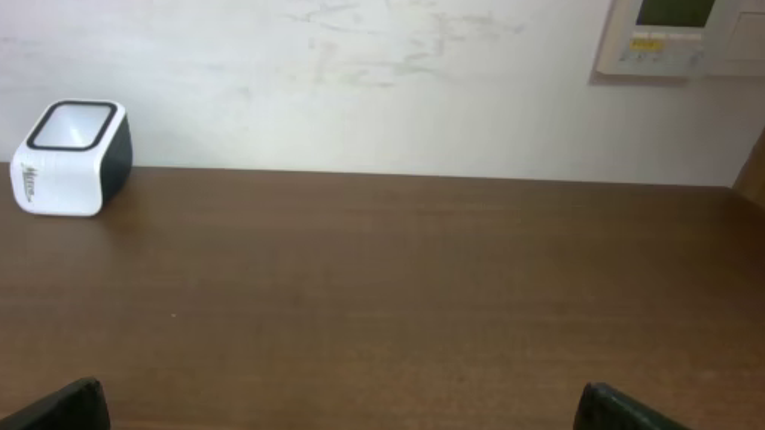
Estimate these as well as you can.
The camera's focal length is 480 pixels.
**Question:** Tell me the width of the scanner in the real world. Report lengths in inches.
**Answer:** 4.8

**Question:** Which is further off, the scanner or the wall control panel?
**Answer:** wall control panel

